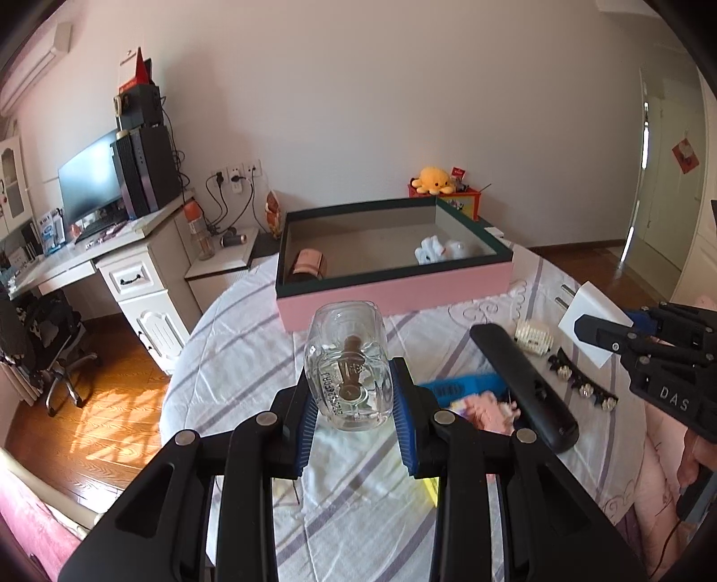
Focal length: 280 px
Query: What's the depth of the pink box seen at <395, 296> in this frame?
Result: about 29.4 cm
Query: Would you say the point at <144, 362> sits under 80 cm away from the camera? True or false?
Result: false
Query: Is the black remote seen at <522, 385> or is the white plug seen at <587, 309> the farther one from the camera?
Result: the black remote
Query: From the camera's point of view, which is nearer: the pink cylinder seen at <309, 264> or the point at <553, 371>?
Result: the point at <553, 371>
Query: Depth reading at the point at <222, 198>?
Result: about 121.7 cm
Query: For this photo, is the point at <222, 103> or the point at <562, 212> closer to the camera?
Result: the point at <222, 103>
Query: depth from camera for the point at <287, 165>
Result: about 120.8 cm
